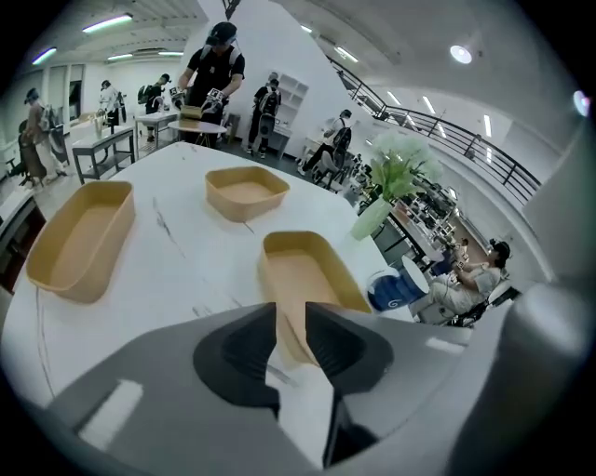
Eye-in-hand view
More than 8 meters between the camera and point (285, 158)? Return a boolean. False
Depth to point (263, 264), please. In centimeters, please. Approx. 18.1 centimeters.
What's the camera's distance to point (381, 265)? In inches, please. Approx. 13.4 inches.
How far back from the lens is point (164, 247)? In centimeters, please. Approx. 14.3 centimeters.
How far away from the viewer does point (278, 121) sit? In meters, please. Approx. 2.922 meters.
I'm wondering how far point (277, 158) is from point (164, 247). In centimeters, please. Approx. 369.6 centimeters.
